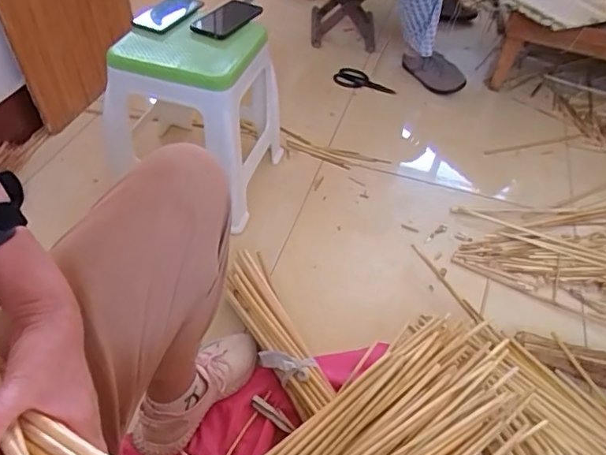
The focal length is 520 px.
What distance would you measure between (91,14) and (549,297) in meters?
1.282

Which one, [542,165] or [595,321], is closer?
[595,321]

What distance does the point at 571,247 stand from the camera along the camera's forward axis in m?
1.143

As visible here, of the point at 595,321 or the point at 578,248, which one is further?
the point at 578,248

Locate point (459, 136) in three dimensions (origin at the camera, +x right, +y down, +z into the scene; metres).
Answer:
(0.478, -0.280, 1.619)

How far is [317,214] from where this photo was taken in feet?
3.908

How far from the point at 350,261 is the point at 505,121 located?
30.39 inches

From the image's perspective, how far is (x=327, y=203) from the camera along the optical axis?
119.6cm

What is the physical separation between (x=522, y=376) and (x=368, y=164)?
667mm

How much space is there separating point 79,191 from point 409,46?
1037 millimetres

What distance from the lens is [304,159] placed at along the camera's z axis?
133.2 centimetres

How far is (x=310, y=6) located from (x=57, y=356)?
1.929 metres

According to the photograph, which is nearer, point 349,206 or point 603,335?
point 603,335

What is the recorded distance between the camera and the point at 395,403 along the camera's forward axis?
29.06 inches

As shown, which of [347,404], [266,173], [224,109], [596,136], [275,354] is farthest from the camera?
[596,136]

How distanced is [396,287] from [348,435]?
0.397m

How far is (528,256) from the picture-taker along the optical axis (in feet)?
3.662

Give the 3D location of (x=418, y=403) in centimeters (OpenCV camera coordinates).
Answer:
(16.4, 24.9, 74.0)

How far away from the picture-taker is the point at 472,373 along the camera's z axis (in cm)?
78.4

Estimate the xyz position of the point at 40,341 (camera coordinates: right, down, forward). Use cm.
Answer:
(-18.4, 8.0, 36.1)

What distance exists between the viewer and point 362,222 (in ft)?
3.833

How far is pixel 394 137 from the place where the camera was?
176.8cm

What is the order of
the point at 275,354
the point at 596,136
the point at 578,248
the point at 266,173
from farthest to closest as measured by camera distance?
the point at 596,136
the point at 266,173
the point at 578,248
the point at 275,354
